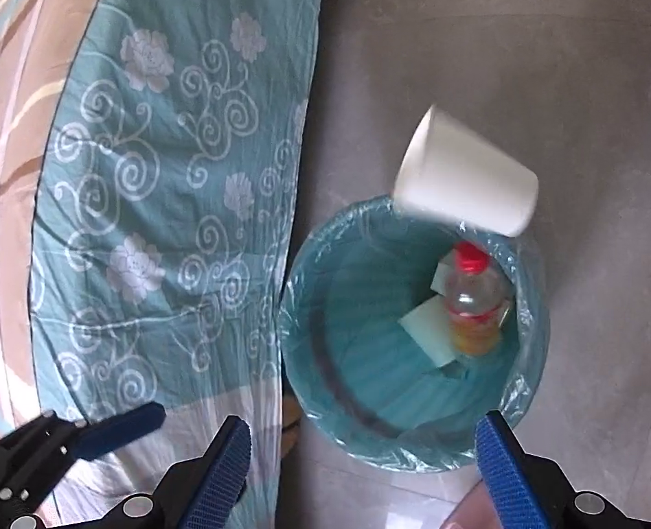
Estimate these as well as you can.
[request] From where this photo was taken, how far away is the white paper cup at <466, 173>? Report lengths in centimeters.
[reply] 26 centimeters
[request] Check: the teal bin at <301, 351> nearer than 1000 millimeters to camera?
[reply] yes
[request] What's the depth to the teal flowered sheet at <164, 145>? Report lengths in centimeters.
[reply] 40 centimeters
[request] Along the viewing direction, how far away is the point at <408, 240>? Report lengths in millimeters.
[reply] 449 millimeters
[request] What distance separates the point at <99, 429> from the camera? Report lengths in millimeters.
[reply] 183 millimeters
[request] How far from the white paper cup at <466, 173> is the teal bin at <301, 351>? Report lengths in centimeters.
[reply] 24 centimeters
